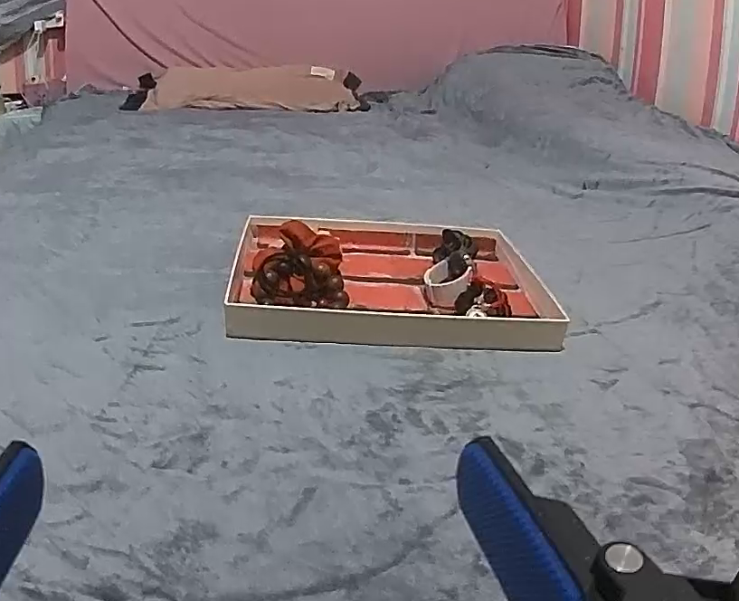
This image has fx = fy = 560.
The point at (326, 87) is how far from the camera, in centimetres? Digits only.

181

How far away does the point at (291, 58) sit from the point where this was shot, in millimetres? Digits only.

1875

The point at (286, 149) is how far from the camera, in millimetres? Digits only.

1123

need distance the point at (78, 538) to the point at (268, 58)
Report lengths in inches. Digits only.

75

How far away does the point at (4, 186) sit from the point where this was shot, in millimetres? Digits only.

801

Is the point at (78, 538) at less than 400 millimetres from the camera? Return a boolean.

true

